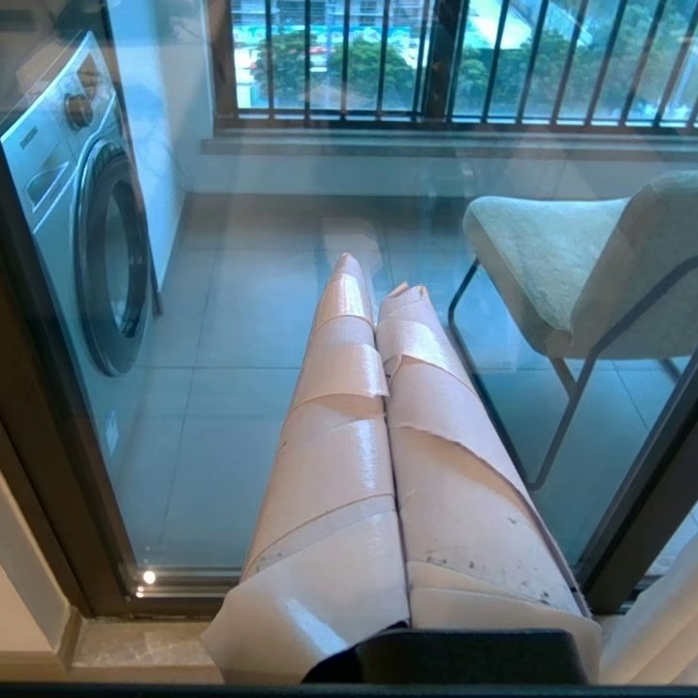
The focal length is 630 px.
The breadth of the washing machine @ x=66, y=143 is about 0.12 metres.
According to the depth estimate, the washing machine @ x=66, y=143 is 0.59 metres from the camera.
